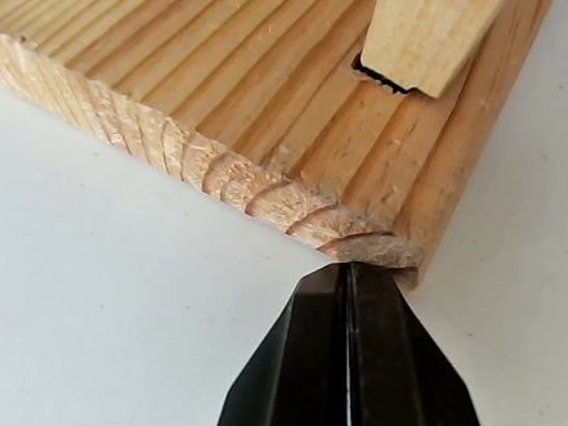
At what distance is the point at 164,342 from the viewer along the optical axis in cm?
10.4

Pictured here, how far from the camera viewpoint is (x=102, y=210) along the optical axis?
0.125 m

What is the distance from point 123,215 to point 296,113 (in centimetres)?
6.2

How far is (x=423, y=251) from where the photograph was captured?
0.273ft

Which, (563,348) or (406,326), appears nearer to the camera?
(406,326)

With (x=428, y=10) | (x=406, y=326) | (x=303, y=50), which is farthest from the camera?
(x=303, y=50)

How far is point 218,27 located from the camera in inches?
4.51

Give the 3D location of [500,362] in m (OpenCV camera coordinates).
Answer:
(0.052, 0.036, 0.087)

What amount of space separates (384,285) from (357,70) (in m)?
0.057

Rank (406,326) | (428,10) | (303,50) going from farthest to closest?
1. (303,50)
2. (428,10)
3. (406,326)

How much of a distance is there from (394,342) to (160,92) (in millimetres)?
81

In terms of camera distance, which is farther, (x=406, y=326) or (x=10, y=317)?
(x=10, y=317)

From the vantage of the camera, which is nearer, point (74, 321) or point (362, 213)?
point (362, 213)

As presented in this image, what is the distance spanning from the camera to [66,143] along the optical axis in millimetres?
139

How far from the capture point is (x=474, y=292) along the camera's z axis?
0.094 m

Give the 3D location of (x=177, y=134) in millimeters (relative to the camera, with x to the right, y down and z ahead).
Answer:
(-25, -18, 100)

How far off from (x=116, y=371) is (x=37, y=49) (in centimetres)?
8.6

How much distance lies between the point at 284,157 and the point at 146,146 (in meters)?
0.047

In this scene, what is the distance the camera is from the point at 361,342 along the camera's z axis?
6.3 centimetres

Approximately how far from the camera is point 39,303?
11.4 centimetres

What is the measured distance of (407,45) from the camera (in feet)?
0.305

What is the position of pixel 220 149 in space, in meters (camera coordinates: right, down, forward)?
(-0.014, -0.014, 0.094)

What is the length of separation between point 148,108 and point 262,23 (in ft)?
0.131
